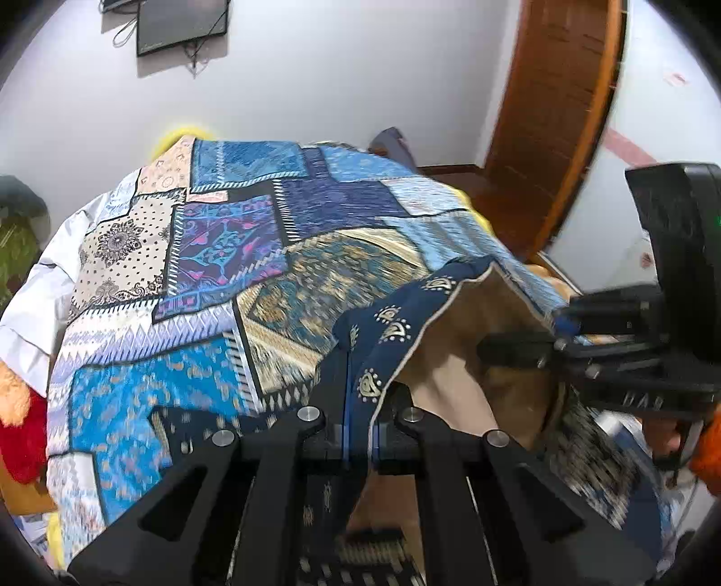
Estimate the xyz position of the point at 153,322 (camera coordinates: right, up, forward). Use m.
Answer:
(-0.269, -0.041, 0.286)

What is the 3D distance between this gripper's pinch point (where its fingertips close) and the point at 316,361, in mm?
161

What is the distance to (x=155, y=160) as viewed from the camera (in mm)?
455

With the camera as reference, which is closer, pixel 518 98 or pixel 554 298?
pixel 554 298

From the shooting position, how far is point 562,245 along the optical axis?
1117 millimetres

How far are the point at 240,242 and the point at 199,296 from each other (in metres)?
0.115

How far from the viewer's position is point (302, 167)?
1.846ft

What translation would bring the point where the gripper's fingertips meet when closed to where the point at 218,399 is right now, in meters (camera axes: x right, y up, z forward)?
(-0.156, -0.086, 0.130)

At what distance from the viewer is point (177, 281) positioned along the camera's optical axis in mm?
347

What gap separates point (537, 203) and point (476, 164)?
2.346ft

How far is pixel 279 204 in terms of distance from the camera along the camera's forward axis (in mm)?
487

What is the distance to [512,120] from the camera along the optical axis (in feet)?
5.191

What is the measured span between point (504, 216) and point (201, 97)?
6.390 feet

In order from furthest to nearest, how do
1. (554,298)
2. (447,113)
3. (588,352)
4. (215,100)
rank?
1. (447,113)
2. (215,100)
3. (554,298)
4. (588,352)

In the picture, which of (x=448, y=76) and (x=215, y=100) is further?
(x=448, y=76)

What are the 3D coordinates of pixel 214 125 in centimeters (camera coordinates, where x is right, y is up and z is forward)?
(-69.4, 79.0, 101.0)

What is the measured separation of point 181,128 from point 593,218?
1959 millimetres

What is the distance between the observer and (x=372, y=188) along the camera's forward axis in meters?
0.513

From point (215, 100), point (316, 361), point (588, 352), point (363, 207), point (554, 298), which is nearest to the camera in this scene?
point (588, 352)

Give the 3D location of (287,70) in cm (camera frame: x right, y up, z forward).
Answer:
(-35.1, 105.9, 98.3)

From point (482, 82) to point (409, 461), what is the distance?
2.361 meters

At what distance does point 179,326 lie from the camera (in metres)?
0.283

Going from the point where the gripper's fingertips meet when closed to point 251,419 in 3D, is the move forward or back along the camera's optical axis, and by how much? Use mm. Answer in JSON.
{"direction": "forward", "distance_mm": 114}

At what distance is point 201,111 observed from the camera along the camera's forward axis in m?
0.924

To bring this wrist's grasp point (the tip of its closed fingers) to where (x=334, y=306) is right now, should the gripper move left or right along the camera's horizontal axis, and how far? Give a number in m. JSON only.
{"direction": "left", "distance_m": 0.029}

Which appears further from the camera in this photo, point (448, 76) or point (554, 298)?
point (448, 76)

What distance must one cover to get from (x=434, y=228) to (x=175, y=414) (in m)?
0.451
